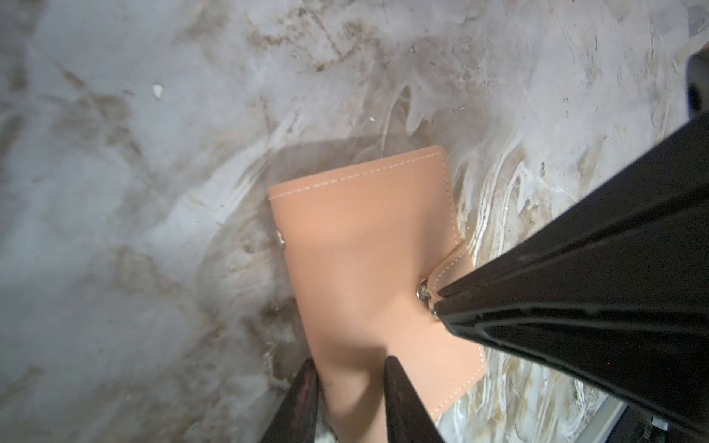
In the direction the gripper is pointing, how far off is the closed card holder at pixel (364, 238) in centimetres? Answer in a sentence. It's 0.9 cm.
Gripper needs to face the closed card holder at pixel (364, 238). What's the shift across and up/down in centimetres? Tell me briefly. 0.5 cm right and 4.9 cm up, roughly.
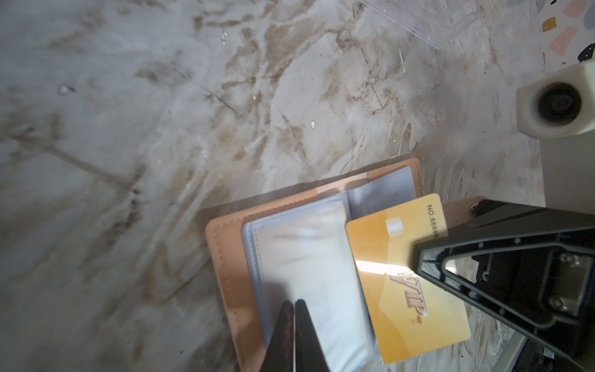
In the direction the gripper is pointing, how far off is the credit card at pixel (398, 290) in centimetres? Answer in a sentence. It's 2.1 cm.
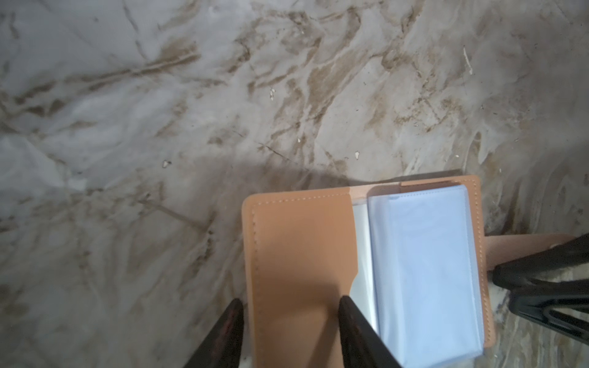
In the direction the gripper is pointing, how far off is the opened salmon-pink leather card holder at pixel (303, 239) in centimetres? Answer in a sentence. It's 1.8 cm.
